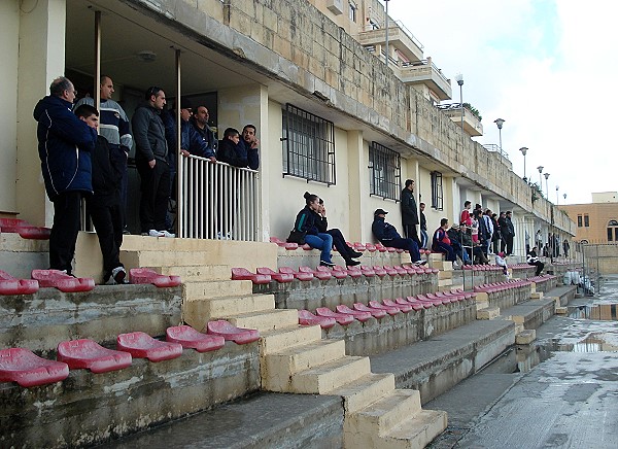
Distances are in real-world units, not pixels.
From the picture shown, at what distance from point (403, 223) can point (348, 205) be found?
2.99 metres

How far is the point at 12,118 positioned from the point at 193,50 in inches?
96.7

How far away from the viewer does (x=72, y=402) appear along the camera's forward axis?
3076mm

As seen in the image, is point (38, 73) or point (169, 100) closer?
point (38, 73)

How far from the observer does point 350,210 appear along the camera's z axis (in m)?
11.6

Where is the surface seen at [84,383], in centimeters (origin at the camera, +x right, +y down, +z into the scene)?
(-114, 81, 315)

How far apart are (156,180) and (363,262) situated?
4858 mm

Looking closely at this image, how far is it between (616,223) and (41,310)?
79934 mm

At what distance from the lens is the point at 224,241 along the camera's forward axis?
6.72 metres

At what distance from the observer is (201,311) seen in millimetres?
4785

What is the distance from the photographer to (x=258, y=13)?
7824 mm

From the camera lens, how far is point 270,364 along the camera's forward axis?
15.1 feet

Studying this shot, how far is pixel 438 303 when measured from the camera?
9.19 metres

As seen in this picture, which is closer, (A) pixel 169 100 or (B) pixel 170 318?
(B) pixel 170 318

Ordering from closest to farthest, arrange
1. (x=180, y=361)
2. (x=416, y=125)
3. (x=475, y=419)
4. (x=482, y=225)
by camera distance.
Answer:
(x=180, y=361) → (x=475, y=419) → (x=416, y=125) → (x=482, y=225)

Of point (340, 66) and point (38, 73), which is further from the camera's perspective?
point (340, 66)

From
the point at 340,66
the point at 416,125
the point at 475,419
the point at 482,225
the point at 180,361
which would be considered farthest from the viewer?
the point at 482,225

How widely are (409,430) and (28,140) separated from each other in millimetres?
3908

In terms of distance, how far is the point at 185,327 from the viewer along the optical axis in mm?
4348

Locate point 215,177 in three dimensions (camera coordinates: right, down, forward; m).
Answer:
(-1.10, -0.55, 7.32)

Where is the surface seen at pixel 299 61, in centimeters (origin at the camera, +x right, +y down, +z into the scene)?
(-14, -231, 880)

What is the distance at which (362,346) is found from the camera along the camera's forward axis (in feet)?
21.7

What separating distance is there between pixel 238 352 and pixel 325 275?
2.71 m
